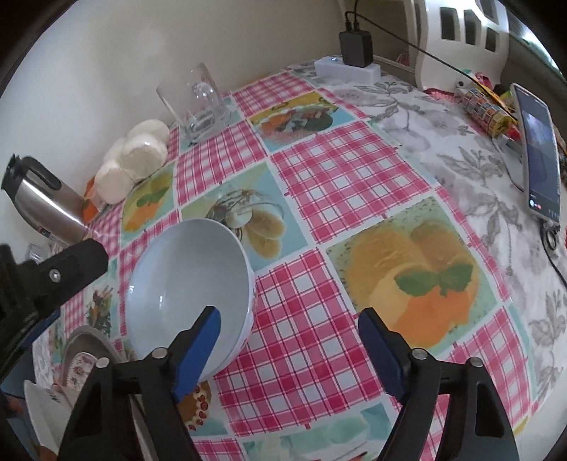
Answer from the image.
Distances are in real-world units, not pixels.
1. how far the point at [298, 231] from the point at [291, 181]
approximately 5.8 centimeters
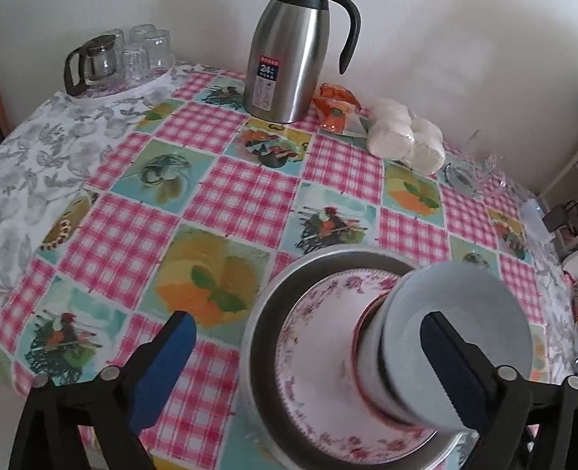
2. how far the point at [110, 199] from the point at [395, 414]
approximately 38.3 centimeters
